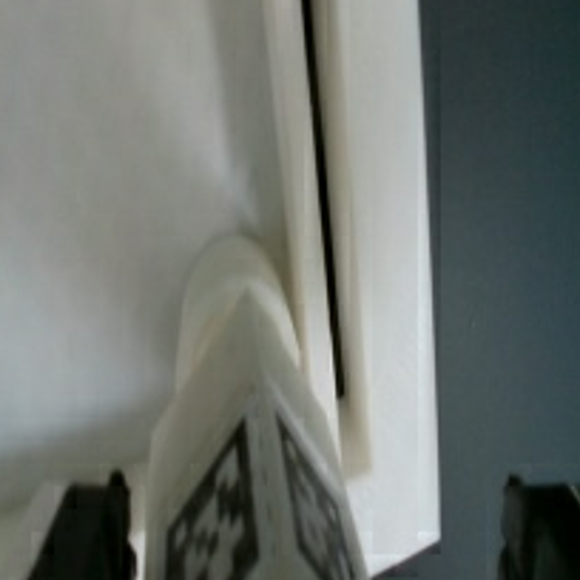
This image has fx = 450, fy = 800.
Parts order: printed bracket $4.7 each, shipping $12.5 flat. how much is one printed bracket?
One printed bracket is $4.7.
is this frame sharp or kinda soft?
It's soft and a bit blurry, with low fine detail.
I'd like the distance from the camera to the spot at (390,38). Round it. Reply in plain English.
Relative to the camera, the spot at (390,38) sits at a depth of 11 cm.
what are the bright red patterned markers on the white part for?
The markers aren't red, they're black and white, and they look like fiducial tags for tracking.
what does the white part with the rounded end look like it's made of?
Probably plastic
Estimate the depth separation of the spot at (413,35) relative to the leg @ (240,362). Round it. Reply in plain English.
The depth gap between the leg @ (240,362) and the farther spot at (413,35) is 3 cm.
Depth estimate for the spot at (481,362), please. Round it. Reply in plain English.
Measured from the camera, the spot at (481,362) is 16 cm away.
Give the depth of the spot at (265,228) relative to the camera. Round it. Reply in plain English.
The image puts the spot at (265,228) at a depth of 14 cm.
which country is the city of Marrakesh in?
Morocco
